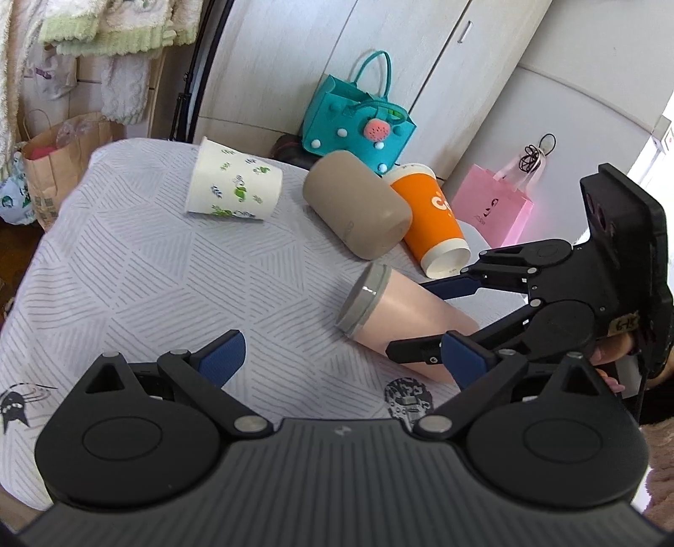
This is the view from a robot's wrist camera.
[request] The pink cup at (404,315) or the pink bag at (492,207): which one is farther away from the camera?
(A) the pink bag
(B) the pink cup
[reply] (A) the pink bag
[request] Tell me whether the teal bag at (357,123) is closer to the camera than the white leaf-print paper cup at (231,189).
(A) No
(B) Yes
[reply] (A) No
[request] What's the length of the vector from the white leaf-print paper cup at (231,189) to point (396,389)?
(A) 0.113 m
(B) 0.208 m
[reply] (B) 0.208 m
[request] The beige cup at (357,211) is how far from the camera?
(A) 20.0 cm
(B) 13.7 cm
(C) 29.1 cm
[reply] (C) 29.1 cm
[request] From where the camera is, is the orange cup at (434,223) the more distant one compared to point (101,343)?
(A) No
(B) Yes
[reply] (B) Yes
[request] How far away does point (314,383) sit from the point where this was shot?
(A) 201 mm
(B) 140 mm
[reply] (A) 201 mm
